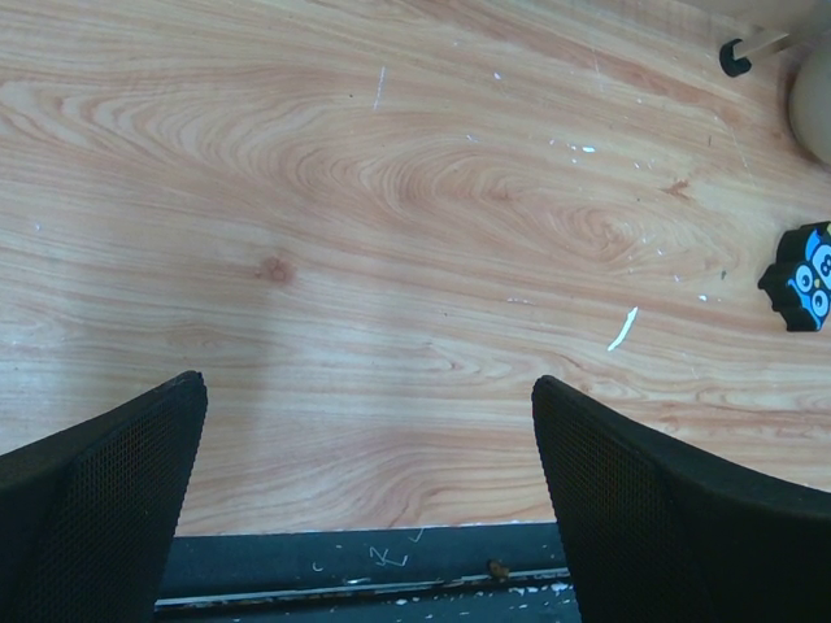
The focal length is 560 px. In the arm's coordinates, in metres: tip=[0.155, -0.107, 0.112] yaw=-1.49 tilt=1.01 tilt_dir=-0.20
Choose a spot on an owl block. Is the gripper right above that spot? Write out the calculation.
Owl block: at (804, 282)
Where the gripper would land: (272, 375)
Error right in the image ≈ 0.348 m
Error up in the image ≈ 0.062 m
Image right, in the arm's axes = (cos(yaw), sin(yaw)) = (cos(-1.49), sin(-1.49)) = (0.081, -0.997)
Image up, in the arm's axes = (-sin(yaw), cos(yaw)) = (0.997, 0.081)
Move = error right · image right + error up · image up = 0.348 · (0.081, -0.997) + 0.062 · (0.997, 0.081) = (0.090, -0.342) m
New position = tip + move = (0.155, -0.107) + (0.090, -0.342) = (0.245, -0.449) m
Length of the move = √(0.090² + (-0.342)²) = 0.354 m
Lined up (within 0.02 m)? 0.354 ≥ 0.02, so no
